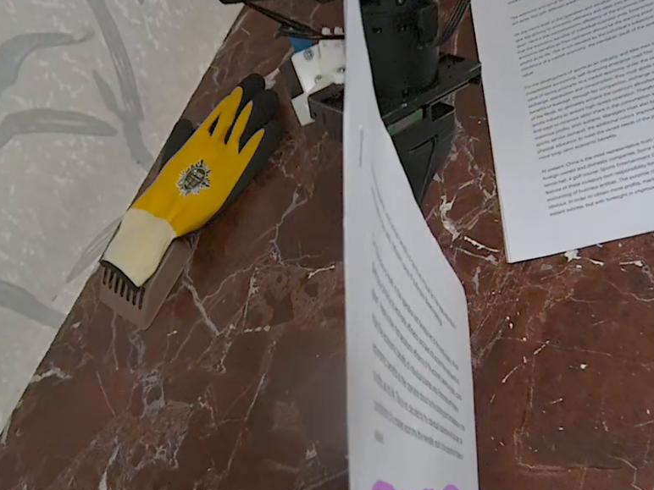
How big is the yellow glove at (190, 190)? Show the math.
Physical size ≈ 23.2 cm
Edges: (119, 270), (276, 96)
Apparent size = √((276 - 119)² + (270 - 96)²) = 234 px
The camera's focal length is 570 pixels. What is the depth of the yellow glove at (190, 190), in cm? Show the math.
Depth = focal length × physical size / apparent size = 570 × 23.2 / 234 = 56.5 cm
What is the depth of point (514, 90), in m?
0.501
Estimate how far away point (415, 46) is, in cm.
33.5
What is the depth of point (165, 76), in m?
0.684
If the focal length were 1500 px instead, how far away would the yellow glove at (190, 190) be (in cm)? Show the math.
Depth = focal length × physical size / apparent size = 1500 × 23.2 / 234 = 148.7 cm
